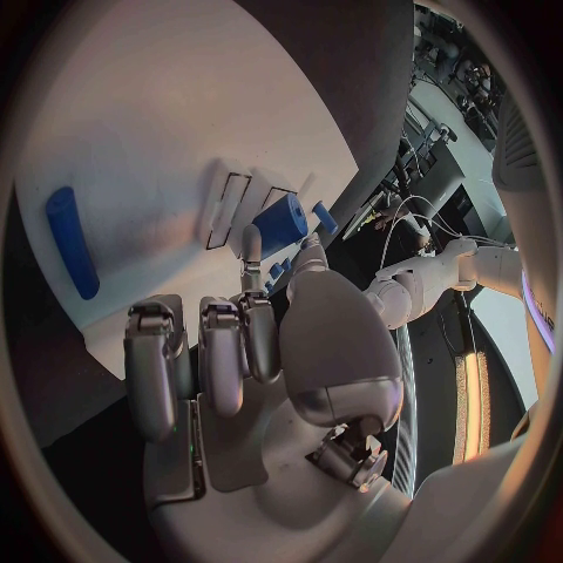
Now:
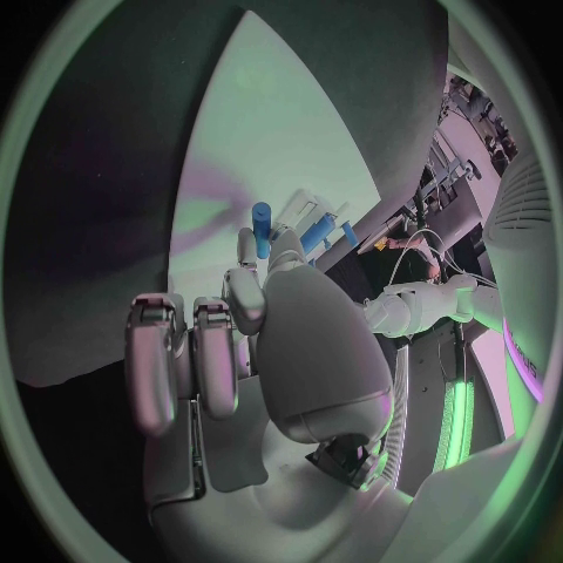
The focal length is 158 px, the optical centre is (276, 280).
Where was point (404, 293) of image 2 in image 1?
[399, 275]
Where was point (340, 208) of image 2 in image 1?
[304, 184]
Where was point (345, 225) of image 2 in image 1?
[317, 208]
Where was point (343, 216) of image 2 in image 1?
[310, 194]
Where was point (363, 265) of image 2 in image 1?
[350, 253]
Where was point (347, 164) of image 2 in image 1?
[294, 106]
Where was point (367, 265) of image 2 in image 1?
[354, 253]
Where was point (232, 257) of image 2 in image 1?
[157, 287]
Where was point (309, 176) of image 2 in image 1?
[222, 132]
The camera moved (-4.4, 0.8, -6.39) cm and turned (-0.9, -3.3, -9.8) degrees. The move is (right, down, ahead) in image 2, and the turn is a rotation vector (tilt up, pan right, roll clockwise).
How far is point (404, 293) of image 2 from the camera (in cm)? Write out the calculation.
In image 1: (399, 275)
Lens distortion: too large to triangulate
Depth ≈ 33.9 cm
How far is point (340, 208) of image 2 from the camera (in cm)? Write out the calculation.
In image 1: (304, 184)
Lens distortion: too large to triangulate
Depth ≈ 22.4 cm
